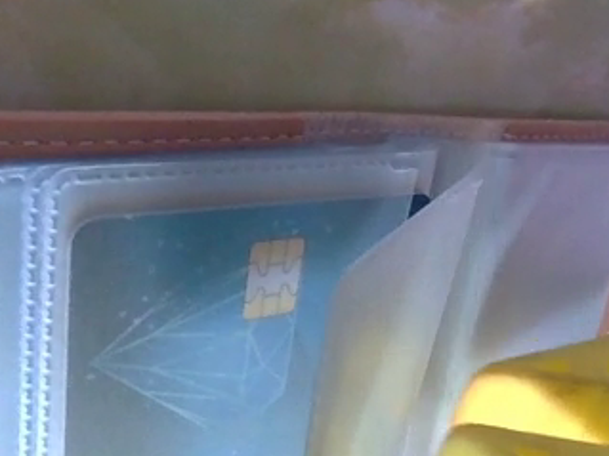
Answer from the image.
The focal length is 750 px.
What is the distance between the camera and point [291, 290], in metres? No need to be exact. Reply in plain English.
From the lens, point [291, 290] is about 0.11 metres away.
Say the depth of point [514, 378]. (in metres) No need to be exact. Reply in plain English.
Point [514, 378] sits 0.13 metres from the camera.
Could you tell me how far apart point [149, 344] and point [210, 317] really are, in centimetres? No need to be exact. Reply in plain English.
The distance from point [149, 344] to point [210, 317] is 1 centimetre.
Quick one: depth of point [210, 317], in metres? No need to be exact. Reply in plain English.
The estimated depth of point [210, 317] from the camera is 0.10 metres.
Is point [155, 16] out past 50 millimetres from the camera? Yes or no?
yes
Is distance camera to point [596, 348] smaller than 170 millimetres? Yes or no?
yes
